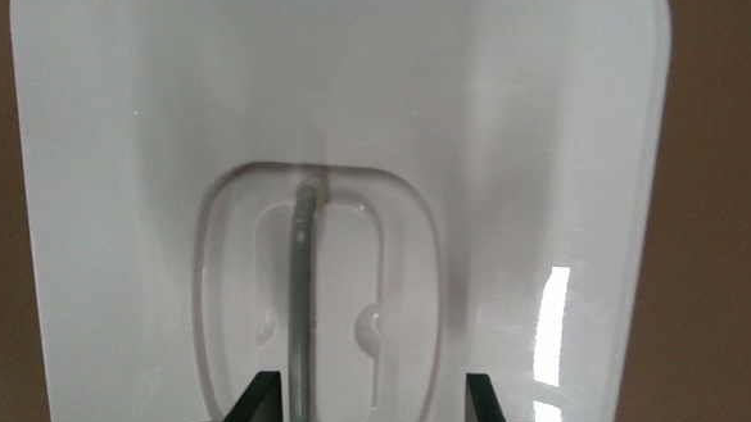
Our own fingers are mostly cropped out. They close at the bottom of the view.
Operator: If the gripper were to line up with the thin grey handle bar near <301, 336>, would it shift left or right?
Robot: Left
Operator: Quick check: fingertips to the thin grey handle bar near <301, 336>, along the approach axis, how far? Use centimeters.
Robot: 2.9 cm
